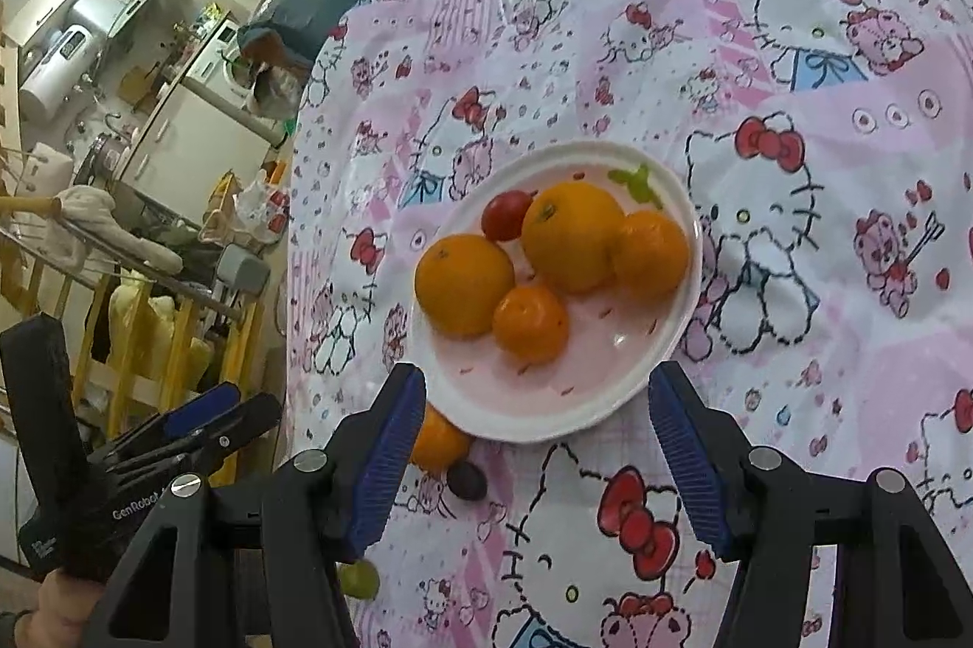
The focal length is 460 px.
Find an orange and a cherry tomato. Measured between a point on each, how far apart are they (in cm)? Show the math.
Orange: at (465, 276), depth: about 26.7 cm
Cherry tomato: at (501, 220), depth: about 28.4 cm
Offset across the image: about 4.0 cm
Depth offset = 28.4 - 26.7 = 1.7 cm
Distance = sqrt(offset across the image^2 + depth offset^2) = sqrt(4.0^2 + 1.7^2) = 4.3 cm
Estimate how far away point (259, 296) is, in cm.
169.2
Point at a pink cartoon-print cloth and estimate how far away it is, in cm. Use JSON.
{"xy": [870, 23], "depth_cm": 20.5}
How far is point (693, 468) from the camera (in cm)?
8.2
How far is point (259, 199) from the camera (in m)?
1.77
